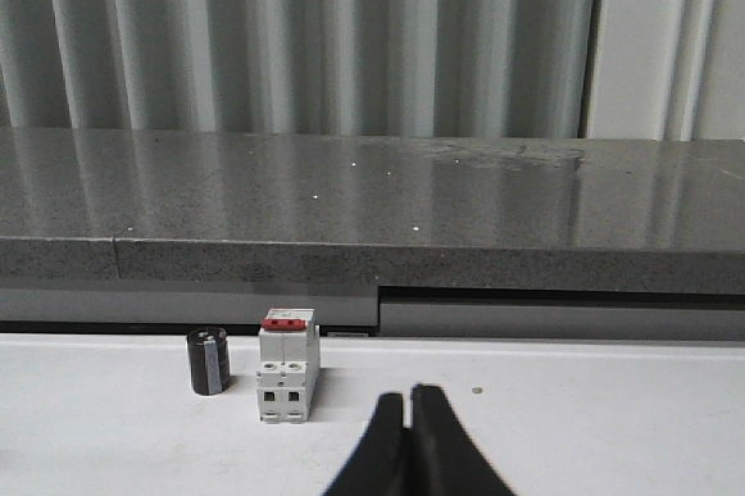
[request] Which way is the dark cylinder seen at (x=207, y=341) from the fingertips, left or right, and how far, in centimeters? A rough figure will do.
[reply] left by 15 centimeters
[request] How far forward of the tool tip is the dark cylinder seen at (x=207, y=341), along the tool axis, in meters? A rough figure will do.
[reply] ~0.33 meters
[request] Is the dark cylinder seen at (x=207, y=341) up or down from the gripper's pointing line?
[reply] down
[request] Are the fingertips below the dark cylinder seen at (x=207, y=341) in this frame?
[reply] yes
